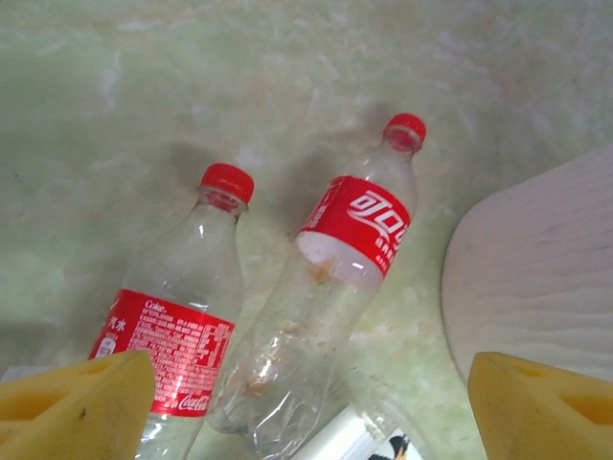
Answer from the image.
> Suppose a hand presses on the camera-view right side of the plastic bottle at column 177, row 306 and shoves it sideways; will the plastic bottle at column 177, row 306 go away from the gripper or toward the gripper?
away from the gripper
> The plastic bottle at column 177, row 306 gets reached by a sideways scan starting at the image centre if the scan goes which way, right or left?
left
